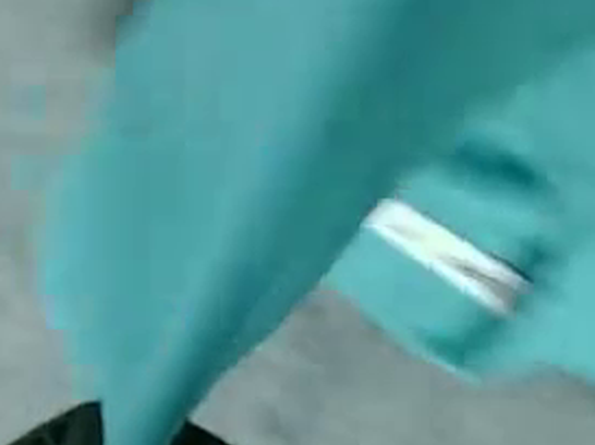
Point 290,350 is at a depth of 24.6 cm.
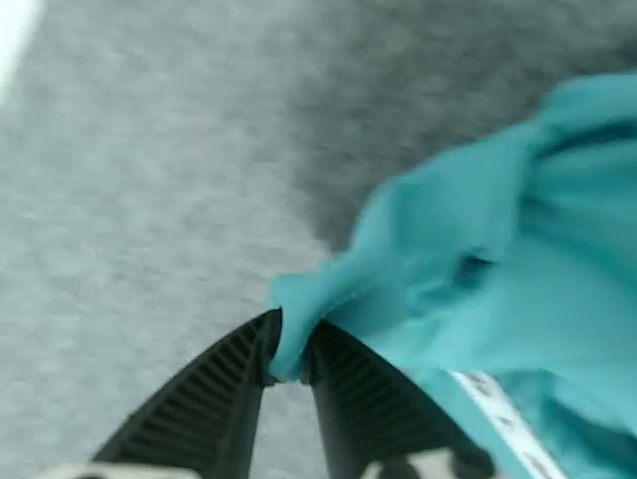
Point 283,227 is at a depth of 18.3 cm.
